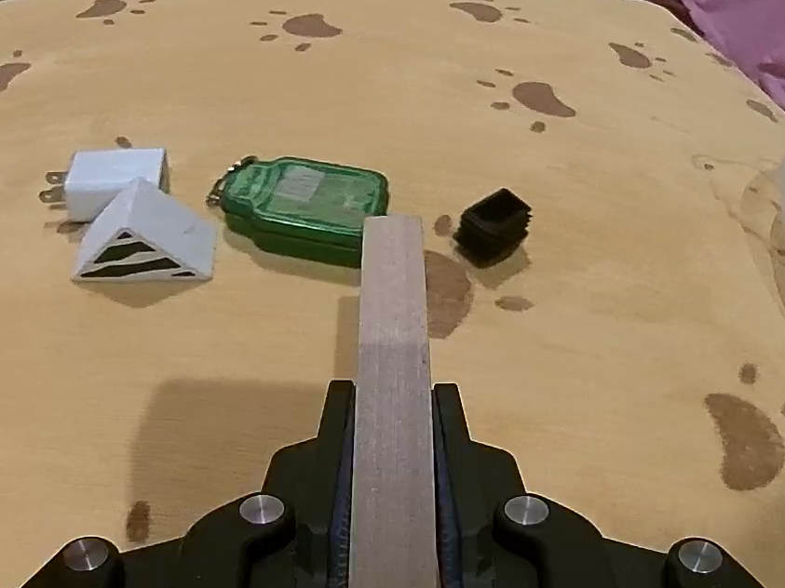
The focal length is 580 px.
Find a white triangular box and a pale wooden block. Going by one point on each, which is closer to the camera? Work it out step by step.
White triangular box: at (146, 234), depth ≈ 19.5 cm
Pale wooden block: at (395, 554), depth ≈ 8.8 cm
Compare the depths: 8.8 < 19.5
Closer: pale wooden block
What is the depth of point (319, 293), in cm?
21.6
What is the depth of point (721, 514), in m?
0.163
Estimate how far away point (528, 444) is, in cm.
18.0
